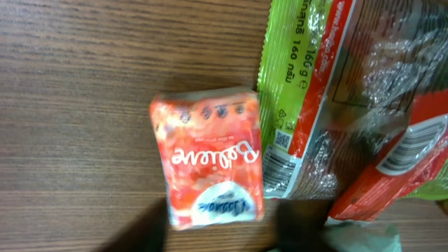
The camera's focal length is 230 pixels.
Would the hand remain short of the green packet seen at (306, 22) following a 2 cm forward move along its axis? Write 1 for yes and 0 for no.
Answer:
1
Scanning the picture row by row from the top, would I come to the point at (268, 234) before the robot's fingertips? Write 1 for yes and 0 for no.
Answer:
0
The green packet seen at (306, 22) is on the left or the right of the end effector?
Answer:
right
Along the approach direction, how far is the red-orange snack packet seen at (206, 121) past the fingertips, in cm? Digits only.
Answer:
2.4
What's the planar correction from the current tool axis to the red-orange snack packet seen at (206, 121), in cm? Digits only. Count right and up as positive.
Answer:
-0.7, 2.9
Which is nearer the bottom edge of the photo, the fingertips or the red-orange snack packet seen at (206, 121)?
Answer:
the fingertips
